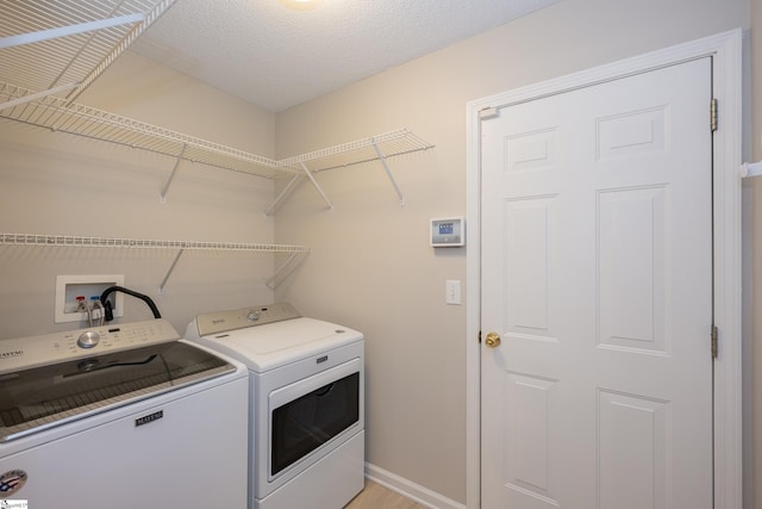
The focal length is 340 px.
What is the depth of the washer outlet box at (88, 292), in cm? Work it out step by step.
Edges: (55, 298), (123, 298)
Real span ≈ 33.5 cm
Span in the image = 123 - 55 = 68 px
Depth = focal length * real span / span in the image = 340 * 33.5 / 68 = 167.5 cm
